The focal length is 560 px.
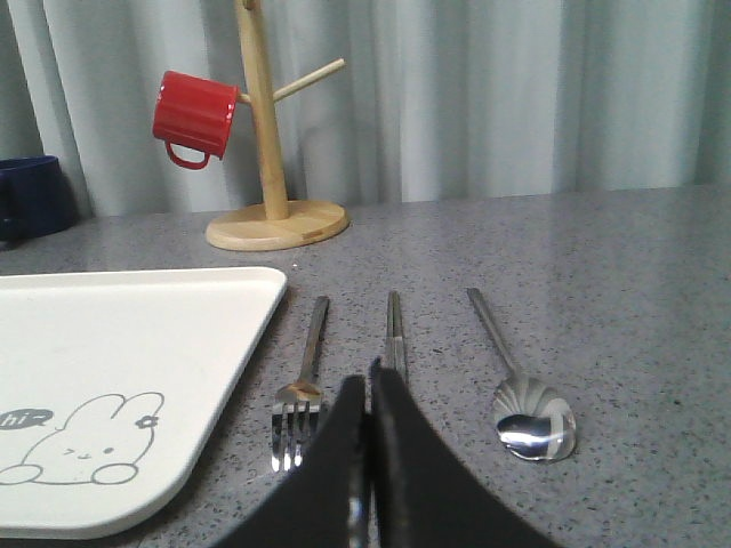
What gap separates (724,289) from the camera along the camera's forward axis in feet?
1.292

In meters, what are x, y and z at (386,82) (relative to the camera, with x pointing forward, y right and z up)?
(0.638, 0.028, 0.201)

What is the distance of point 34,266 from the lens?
53.2cm

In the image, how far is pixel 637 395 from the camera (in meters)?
0.287

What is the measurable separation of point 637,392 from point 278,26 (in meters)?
0.509

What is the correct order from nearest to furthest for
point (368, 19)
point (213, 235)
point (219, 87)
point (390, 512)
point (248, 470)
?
point (390, 512), point (248, 470), point (219, 87), point (213, 235), point (368, 19)

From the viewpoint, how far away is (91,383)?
1.089 feet

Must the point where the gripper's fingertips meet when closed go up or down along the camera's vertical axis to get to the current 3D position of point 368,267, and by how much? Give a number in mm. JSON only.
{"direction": "up", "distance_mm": 26}

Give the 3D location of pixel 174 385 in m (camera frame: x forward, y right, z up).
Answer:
(0.324, -0.107, -0.071)

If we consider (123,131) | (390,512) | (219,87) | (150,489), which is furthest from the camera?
(123,131)

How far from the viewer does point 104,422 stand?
293mm

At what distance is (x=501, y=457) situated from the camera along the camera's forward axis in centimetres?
25.2

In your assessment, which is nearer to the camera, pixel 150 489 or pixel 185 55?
pixel 150 489

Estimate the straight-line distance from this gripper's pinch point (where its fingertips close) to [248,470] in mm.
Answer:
161

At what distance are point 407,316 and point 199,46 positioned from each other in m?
0.412

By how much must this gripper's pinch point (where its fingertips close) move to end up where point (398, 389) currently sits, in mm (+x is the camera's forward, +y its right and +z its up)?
(-13, 4, 8)

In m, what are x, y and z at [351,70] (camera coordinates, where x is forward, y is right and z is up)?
(0.632, -0.012, 0.214)

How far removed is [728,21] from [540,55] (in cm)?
19.5

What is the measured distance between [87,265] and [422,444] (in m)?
0.516

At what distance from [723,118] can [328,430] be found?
2.316ft

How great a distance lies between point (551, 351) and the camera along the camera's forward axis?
0.333 meters

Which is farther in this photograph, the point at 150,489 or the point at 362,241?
the point at 362,241

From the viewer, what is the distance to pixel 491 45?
62.1cm

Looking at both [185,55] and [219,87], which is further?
[185,55]

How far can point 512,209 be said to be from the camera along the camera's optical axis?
2.009ft

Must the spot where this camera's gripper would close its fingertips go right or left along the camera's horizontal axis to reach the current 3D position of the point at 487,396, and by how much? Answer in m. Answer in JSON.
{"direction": "right", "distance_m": 0.063}

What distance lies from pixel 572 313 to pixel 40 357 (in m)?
0.347
